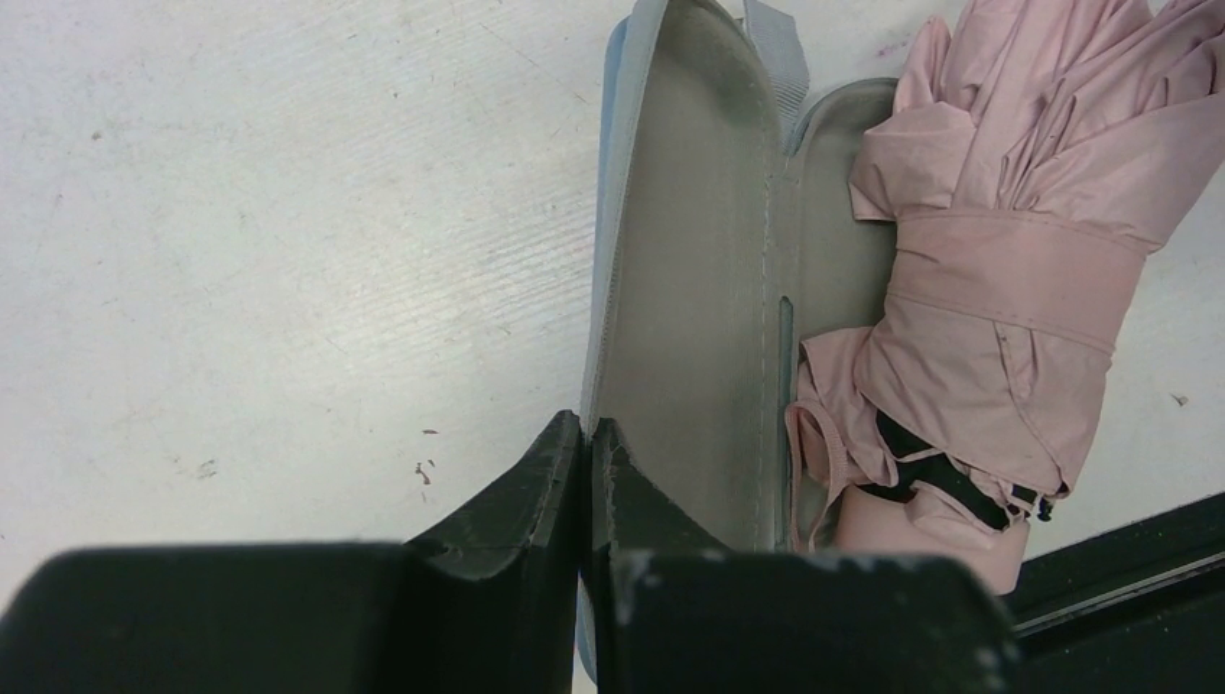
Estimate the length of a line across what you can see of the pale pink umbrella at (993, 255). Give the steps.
Actual span: about 8.6 cm
Endpoints: (851, 190), (1122, 315)
Span in the image = sqrt((1122 - 851)^2 + (315 - 190)^2) = 298 px
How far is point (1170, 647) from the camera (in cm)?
23.1
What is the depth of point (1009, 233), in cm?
16.6
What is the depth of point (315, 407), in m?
0.234
